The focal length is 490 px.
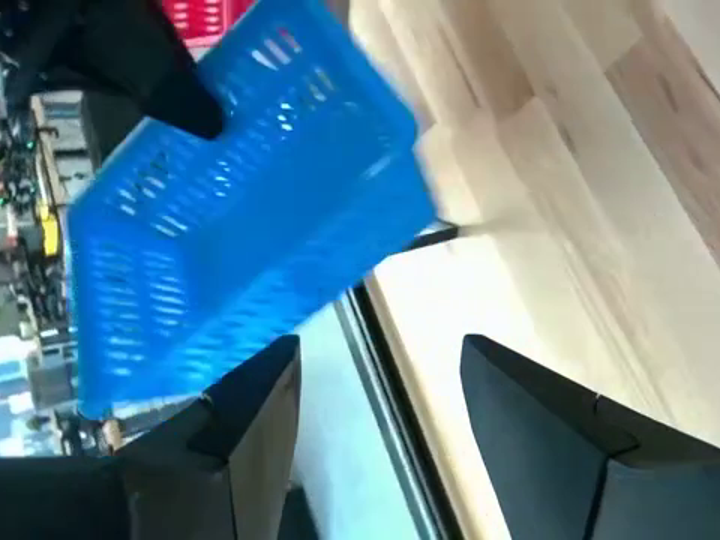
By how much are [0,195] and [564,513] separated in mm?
4604

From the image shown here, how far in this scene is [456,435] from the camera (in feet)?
1.567

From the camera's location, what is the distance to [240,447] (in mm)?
60

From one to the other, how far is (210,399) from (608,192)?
0.329 metres

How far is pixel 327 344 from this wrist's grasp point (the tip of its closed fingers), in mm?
2206

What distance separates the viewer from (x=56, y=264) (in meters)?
3.385

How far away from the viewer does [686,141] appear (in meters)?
0.291

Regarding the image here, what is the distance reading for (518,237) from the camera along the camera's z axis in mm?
392

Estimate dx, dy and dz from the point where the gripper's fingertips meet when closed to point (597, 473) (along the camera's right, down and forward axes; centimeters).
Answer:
(2.3, 0.6, -4.8)

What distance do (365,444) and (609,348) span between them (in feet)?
6.349

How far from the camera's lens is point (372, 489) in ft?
7.033

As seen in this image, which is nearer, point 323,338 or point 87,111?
point 323,338

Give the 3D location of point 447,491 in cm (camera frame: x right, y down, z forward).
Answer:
(9.0, 22.8, 49.9)

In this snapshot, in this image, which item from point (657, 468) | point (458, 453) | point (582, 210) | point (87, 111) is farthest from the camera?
point (87, 111)

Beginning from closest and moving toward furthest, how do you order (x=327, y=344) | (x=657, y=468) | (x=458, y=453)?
(x=657, y=468) → (x=458, y=453) → (x=327, y=344)

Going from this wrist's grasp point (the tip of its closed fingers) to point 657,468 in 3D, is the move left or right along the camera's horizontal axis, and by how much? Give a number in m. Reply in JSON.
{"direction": "right", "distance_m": 0.025}

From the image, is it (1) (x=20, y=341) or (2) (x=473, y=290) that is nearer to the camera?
(2) (x=473, y=290)

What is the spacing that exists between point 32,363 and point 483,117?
14.301 ft

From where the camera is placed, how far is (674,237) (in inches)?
11.94

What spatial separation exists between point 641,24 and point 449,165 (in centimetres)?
17.5

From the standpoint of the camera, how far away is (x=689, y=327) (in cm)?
30.4

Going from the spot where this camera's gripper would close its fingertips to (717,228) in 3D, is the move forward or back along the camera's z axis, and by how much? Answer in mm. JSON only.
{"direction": "forward", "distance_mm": 175}

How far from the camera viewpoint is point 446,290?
0.463m

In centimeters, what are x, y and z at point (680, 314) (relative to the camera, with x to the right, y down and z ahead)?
(20.0, 2.8, 30.7)

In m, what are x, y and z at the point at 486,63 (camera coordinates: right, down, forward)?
(0.101, -0.165, 0.391)

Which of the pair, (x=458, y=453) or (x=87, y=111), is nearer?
(x=458, y=453)
